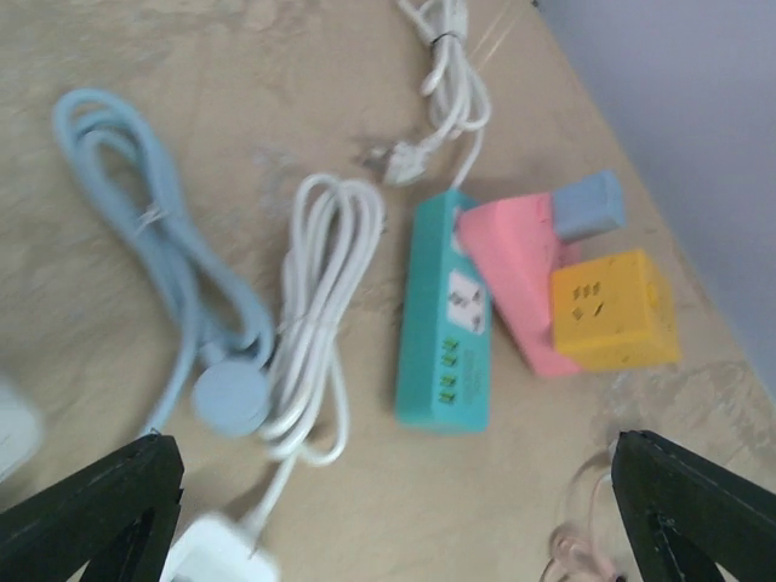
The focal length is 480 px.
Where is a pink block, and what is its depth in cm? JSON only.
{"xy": [507, 237], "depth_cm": 29.6}
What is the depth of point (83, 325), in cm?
24.5
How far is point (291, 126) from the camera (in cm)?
34.2
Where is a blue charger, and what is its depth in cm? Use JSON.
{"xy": [443, 387], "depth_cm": 26.7}
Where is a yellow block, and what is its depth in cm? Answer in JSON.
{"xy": [612, 303], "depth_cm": 28.5}
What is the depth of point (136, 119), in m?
0.272
